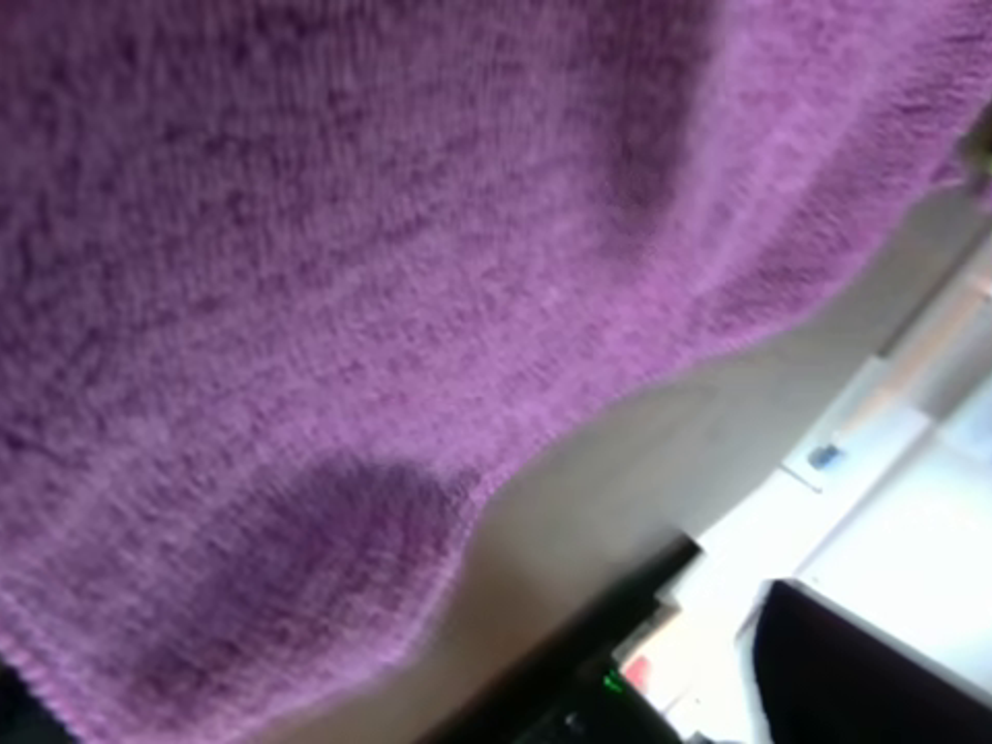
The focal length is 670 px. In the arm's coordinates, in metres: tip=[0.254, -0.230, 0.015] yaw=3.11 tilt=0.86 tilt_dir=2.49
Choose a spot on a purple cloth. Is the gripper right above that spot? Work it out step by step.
Purple cloth: pixel (251, 255)
Spot straight below the gripper: (346, 488)
Offset right in the picture ≈ -0.002 m
Offset up in the picture ≈ 0.049 m
Picture right, in the arm's axes = (cos(yaw), sin(yaw)) = (cos(3.11), sin(3.11)) = (-1.000, 0.032)
Picture up, in the arm's axes = (-sin(yaw), cos(yaw)) = (-0.032, -1.000)
Move = offset right × picture right + offset up × picture up = -0.002 × (-1.000, 0.032) + 0.049 × (-0.032, -1.000) = (0.000, -0.049) m
Goal = tip + move = (0.254, -0.230) + (0.000, -0.049) = (0.254, -0.279) m
Distance to move = √(0.000² + (-0.049)²) = 0.049 m
Lined up (within 0.02 m)? 0.049 ≥ 0.02, so no
